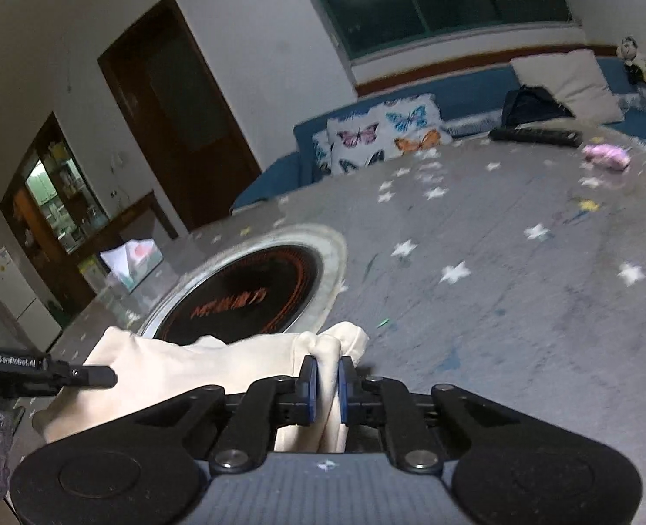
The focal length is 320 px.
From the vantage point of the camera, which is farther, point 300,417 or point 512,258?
point 512,258

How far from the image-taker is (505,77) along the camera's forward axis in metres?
1.374

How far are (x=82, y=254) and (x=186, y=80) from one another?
150.0cm

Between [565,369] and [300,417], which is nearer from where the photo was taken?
[300,417]

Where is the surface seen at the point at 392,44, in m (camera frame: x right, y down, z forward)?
(0.530, -1.706, 2.058)

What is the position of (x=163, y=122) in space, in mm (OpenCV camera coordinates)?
(-1304, -1179, 2265)

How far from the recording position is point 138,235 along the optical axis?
8.627 ft

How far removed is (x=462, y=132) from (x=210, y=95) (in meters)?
1.732

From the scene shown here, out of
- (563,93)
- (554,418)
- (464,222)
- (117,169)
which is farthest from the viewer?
(117,169)

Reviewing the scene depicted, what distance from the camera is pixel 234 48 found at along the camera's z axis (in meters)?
1.704

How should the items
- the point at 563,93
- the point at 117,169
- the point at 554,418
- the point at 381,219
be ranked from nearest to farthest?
1. the point at 554,418
2. the point at 381,219
3. the point at 563,93
4. the point at 117,169

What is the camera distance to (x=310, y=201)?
53.9 cm

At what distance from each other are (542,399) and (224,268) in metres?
0.427

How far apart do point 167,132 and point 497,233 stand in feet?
8.891

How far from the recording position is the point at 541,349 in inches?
5.94

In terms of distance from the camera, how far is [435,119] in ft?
4.602

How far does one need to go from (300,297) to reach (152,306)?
0.292m

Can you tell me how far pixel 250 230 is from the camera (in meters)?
0.547

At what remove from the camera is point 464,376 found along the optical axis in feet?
0.533

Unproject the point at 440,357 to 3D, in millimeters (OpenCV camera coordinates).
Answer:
(71, 57, 181)

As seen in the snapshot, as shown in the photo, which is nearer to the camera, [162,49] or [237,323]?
[237,323]

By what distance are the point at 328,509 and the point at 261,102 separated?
7.164 feet

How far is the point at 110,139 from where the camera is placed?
84.68 inches
